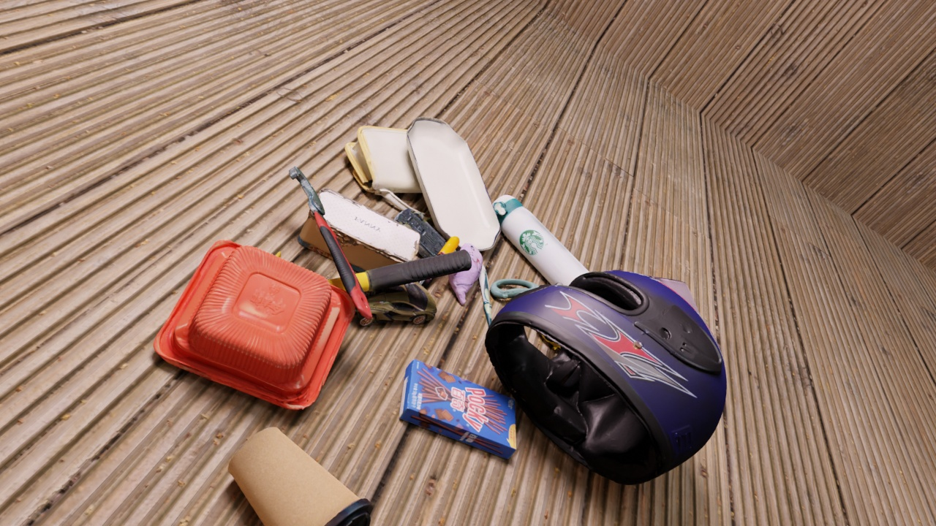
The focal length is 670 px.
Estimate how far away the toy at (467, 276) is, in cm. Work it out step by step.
Edge pixels: (476, 248), (458, 302)
True span across the view ≈ 9.2 cm
Span in the image = √((476 − 458)² + (302 − 248)²) = 57 px
Depth = focal length × true span ÷ span in the image = 670 × 9.2 ÷ 57 = 108.1 cm
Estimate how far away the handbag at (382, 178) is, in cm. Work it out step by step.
Edge pixels: (360, 127), (427, 219)
True span across the view ≈ 20.1 cm
Span in the image = √((427 − 360)² + (219 − 127)²) = 114 px
Depth = focal length × true span ÷ span in the image = 670 × 20.1 ÷ 114 = 118.1 cm
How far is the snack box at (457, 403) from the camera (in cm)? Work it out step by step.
Edge pixels: (403, 387), (516, 429)
True span across the view ≈ 15.5 cm
Span in the image = √((516 − 403)² + (429 − 387)²) = 121 px
Depth = focal length × true span ÷ span in the image = 670 × 15.5 ÷ 121 = 85.8 cm
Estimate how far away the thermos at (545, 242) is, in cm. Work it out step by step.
Edge pixels: (494, 200), (572, 280)
True span across the view ≈ 20.4 cm
Span in the image = √((572 − 494)² + (280 − 200)²) = 112 px
Depth = focal length × true span ÷ span in the image = 670 × 20.4 ÷ 112 = 122.0 cm
